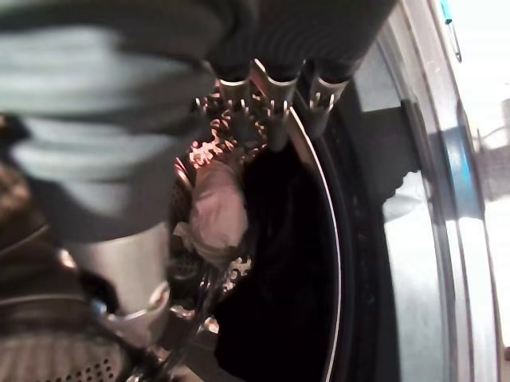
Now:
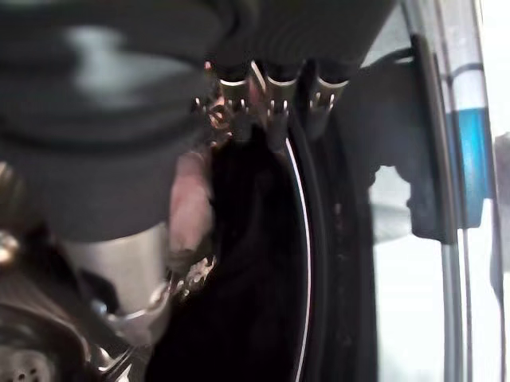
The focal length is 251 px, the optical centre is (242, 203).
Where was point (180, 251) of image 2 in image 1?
[225, 248]
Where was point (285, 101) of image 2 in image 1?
on the gripper
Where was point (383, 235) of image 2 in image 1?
[392, 213]
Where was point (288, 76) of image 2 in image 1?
on the gripper
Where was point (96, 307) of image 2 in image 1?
on the gripper
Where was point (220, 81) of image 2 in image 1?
on the gripper
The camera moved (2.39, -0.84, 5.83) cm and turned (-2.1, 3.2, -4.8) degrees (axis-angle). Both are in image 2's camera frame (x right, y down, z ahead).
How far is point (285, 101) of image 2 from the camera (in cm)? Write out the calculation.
In image 1: it moves with the camera, so can't triangulate
Depth by eye ≈ 11.9 cm
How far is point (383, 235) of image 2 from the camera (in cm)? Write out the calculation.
In image 1: (392, 213)
Lens distortion: small
With the camera's turn undone = (392, 213) rotated by (2.1, -3.2, 4.8) degrees = (372, 215)
Disparity in y = 215 − 235 = -20 px
Pixels from centre = 215 − 203 = 12 px
Depth = (focal length × move down − pixels from centre × move ahead) ÷ disparity = (251 × (-0.84) − 12 × 5.83) ÷ (-20) = (-210.84 − 69.96) ÷ (-20) = -280.8 ÷ (-20) = 14.0 cm
